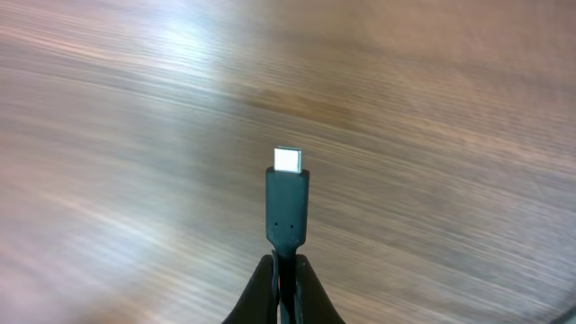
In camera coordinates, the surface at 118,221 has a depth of 27.0 cm.
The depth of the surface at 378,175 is 21.4 cm.
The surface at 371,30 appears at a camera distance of 20.9 cm.
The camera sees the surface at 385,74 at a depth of 20.8 cm.
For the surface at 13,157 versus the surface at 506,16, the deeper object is the surface at 13,157.
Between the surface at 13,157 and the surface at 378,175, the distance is 35.5 cm.
